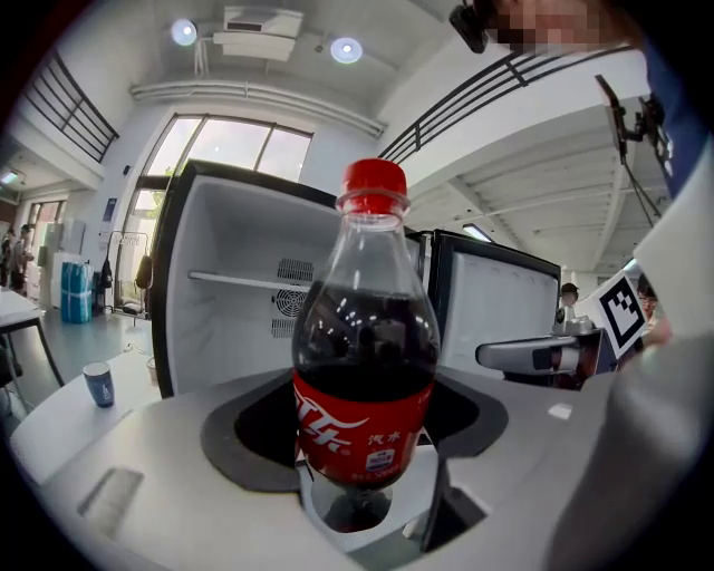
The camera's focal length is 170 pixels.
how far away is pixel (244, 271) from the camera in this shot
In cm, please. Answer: Looks like 33.7 centimetres.
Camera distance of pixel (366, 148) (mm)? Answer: Its depth is about 3277 millimetres.
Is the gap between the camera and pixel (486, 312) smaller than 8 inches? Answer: no
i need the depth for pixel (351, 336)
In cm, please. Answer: Close to 7.7 centimetres.
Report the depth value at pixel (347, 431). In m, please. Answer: Approximately 0.075 metres.
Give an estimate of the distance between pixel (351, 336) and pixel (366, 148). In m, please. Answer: The distance is about 4.521 metres.
